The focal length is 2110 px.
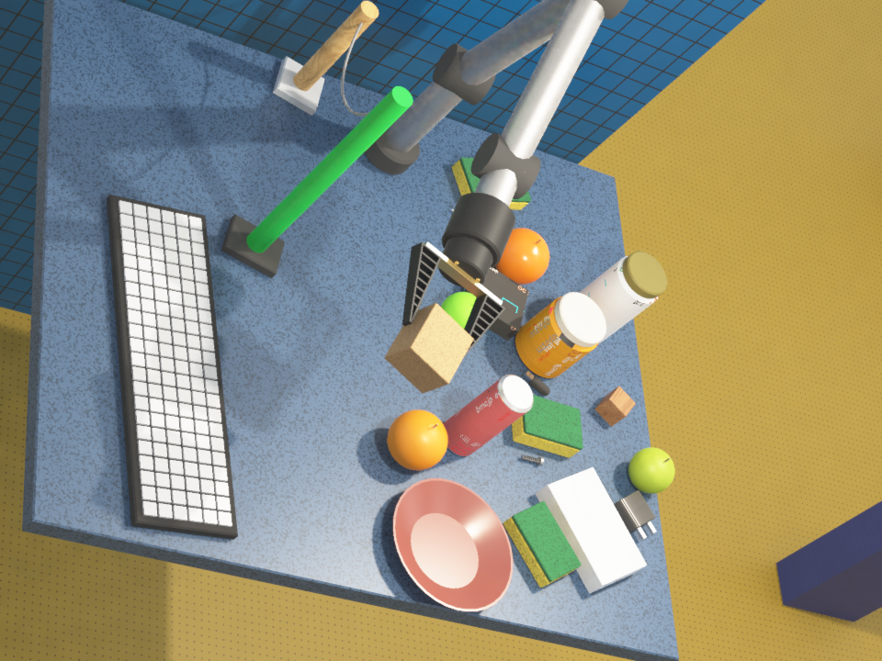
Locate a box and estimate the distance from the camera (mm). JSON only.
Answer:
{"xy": [593, 529], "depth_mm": 2712}

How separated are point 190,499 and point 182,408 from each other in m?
0.116

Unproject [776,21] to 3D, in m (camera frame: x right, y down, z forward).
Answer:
(0.829, -0.764, 5.221)

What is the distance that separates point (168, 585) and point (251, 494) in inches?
39.11

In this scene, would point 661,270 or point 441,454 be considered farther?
point 661,270

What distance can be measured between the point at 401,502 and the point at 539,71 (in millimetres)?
544

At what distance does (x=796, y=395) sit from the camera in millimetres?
4558

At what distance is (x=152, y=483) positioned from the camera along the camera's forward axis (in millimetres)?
2369

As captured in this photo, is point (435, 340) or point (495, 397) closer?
point (435, 340)

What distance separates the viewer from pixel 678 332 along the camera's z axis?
443.5 cm

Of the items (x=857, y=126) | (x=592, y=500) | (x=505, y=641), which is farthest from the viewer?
(x=857, y=126)

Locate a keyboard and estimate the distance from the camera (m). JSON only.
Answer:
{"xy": [170, 371], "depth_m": 2.462}

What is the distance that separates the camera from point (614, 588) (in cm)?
272.4

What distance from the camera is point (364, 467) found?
2581 mm

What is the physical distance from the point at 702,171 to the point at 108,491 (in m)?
2.640

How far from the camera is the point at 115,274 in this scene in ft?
8.178

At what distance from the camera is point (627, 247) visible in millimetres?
4473

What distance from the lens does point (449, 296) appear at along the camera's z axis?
2.757 m

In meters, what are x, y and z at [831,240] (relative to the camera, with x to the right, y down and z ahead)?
(0.906, -0.210, 4.907)
